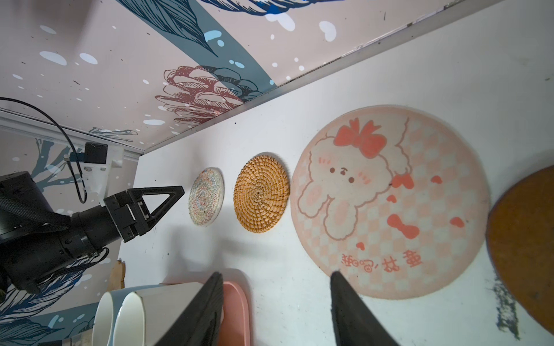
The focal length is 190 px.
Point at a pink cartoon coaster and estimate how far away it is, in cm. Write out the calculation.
Location: (389, 203)
Edges: (383, 298), (396, 106)
Size in pixels = √((396 - 383)² + (298 - 106)²) = 192 px
True size ≈ 17.3 cm
Depth = focal length × true size / size in pixels = 190 × 17.3 / 192 = 17.1 cm
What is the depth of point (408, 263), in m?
0.17
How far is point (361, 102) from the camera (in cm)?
22.6
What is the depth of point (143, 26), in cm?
27.1
